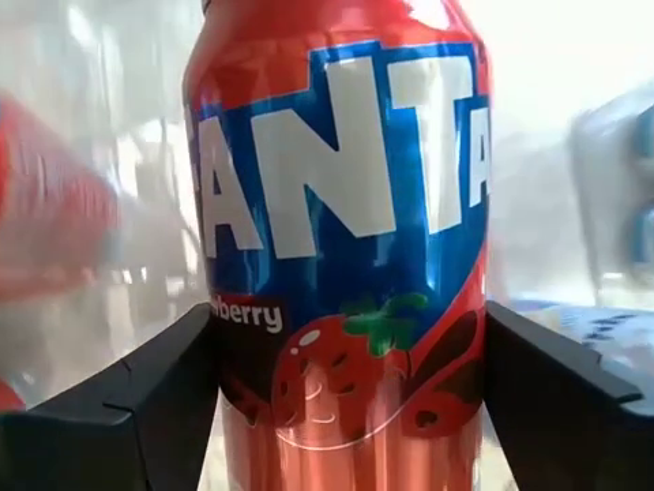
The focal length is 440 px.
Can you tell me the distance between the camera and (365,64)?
7.1cm

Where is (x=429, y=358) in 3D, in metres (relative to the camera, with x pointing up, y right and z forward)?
(-0.020, 0.019, 0.081)

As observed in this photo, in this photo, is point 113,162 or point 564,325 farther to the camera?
point 113,162

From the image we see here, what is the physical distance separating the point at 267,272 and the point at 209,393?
0.098ft

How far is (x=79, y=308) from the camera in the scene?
194 mm

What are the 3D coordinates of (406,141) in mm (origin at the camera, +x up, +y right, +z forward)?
(17, 13, 74)

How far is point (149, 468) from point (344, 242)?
0.045 m

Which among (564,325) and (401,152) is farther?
(564,325)

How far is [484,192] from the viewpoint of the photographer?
86mm

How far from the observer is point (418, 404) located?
0.267 feet

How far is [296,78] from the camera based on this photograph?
0.071 metres

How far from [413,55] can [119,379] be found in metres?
0.069

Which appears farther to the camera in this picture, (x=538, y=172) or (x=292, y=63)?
(x=538, y=172)

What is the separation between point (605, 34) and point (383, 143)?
0.263 meters

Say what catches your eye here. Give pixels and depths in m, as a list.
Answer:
- red can [342, 220]: 0.074 m

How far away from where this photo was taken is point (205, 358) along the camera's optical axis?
85 mm

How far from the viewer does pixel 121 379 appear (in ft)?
0.216

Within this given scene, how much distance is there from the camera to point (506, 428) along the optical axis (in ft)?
0.282
